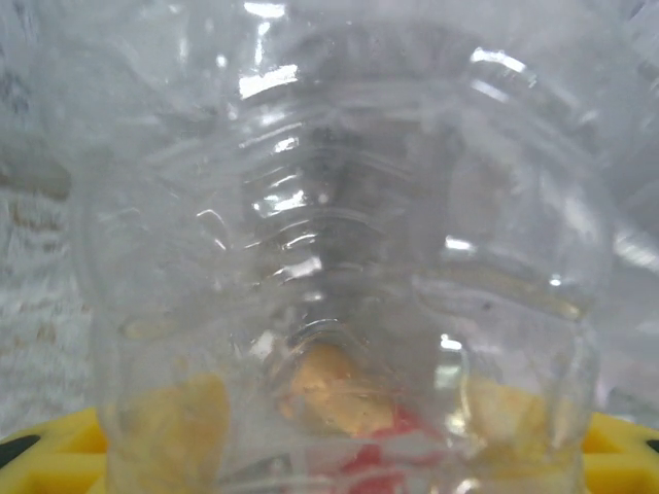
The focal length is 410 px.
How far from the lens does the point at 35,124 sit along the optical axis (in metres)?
0.44

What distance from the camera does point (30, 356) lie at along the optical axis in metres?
0.32

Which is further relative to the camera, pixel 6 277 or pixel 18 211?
pixel 18 211

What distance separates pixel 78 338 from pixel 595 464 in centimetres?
37.5

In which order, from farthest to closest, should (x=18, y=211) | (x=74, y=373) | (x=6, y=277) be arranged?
(x=18, y=211), (x=6, y=277), (x=74, y=373)

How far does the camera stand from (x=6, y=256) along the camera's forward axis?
0.35m

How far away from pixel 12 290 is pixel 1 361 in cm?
6.2

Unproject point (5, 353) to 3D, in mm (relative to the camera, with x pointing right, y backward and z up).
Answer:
(-256, -311, -82)

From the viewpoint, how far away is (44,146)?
0.43 metres

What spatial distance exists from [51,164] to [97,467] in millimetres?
461

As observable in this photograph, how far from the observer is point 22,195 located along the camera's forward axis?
0.39m

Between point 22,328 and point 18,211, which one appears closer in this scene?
point 22,328

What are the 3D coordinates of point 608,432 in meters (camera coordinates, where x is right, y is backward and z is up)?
(0.045, -0.065, -0.030)

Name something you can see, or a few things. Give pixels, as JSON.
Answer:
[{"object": "clear bottle", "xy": [330, 257]}]

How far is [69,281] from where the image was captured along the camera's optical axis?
35.6cm

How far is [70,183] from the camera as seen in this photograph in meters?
0.41

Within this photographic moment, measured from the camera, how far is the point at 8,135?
0.42 metres
